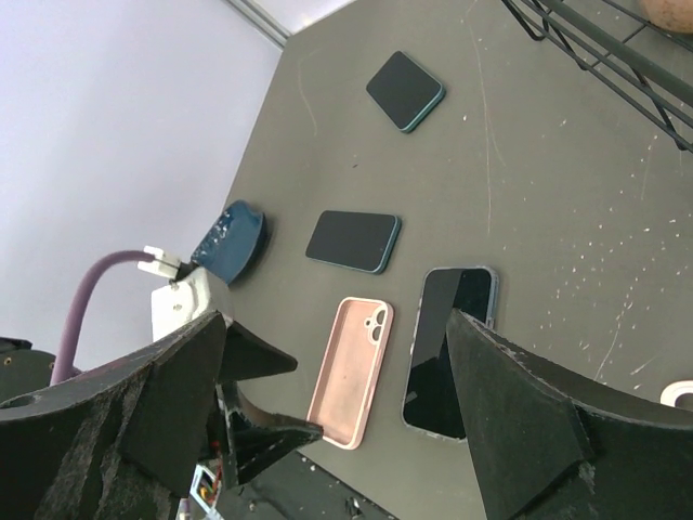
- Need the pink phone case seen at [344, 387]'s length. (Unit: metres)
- about 0.155 metres
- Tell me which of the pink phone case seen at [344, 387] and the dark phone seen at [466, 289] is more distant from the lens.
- the pink phone case
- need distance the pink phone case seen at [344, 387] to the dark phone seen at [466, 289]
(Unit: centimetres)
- about 17.0 centimetres
